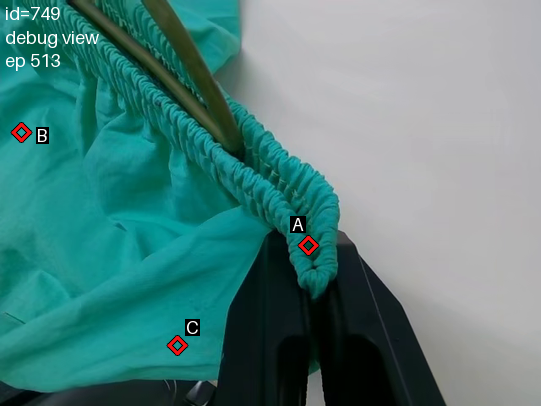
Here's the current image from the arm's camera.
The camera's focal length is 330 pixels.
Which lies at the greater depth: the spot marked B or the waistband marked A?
The spot marked B

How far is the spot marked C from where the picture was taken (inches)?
3.8 in

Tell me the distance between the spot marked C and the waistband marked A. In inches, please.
2.2 in

